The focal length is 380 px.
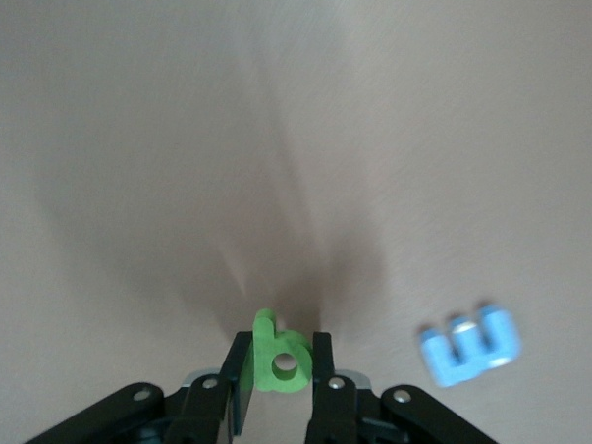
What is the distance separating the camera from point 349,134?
15.5 centimetres

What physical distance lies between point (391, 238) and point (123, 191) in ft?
0.38

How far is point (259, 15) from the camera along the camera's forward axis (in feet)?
0.50

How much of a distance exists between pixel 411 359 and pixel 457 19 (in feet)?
0.47

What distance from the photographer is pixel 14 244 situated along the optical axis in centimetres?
16.5

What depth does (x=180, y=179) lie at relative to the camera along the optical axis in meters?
0.16

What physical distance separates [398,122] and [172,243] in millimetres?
107

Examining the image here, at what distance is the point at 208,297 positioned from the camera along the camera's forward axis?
0.17 meters

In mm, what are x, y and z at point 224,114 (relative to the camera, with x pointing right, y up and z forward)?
(-29, 44, 156)

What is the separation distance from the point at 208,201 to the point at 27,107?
0.08 metres

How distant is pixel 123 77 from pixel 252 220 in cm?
7.8

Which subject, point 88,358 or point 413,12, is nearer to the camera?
point 413,12

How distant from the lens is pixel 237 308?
0.542ft

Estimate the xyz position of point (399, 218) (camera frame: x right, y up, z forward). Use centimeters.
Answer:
(4.3, 0.1, 15.9)

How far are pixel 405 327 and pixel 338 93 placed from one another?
0.339 feet

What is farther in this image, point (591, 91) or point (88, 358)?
point (88, 358)

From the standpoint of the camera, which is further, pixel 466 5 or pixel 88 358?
pixel 88 358

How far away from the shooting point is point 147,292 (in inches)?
6.52

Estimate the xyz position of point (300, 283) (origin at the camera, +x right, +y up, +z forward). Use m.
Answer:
(0.002, -0.026, 0.163)

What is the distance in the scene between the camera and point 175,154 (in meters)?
0.16

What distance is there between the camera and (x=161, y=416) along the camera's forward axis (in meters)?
0.11
